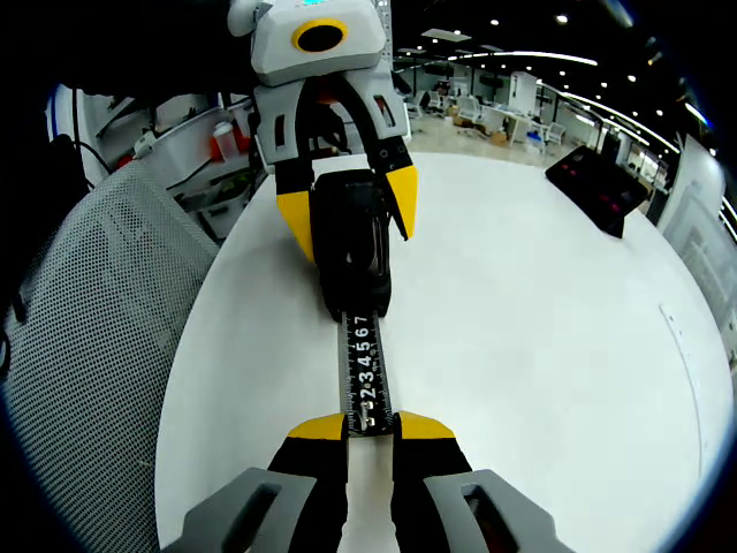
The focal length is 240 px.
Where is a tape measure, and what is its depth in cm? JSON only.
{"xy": [366, 403], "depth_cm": 12.1}
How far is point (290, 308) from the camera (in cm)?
18.3
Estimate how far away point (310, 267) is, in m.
0.215
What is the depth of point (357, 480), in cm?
10.3
